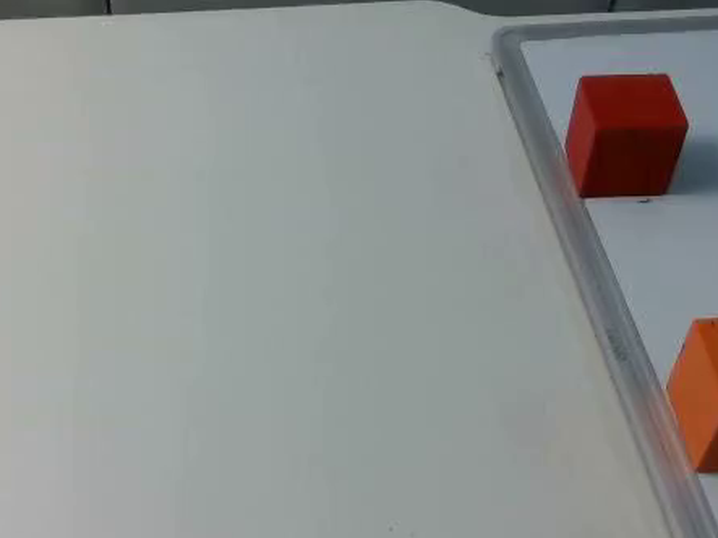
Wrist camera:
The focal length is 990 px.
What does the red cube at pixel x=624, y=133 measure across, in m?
0.066 metres.

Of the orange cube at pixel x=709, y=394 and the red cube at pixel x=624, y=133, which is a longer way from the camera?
The red cube.

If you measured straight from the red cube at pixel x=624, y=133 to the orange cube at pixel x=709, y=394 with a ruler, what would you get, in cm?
18.0 centimetres.

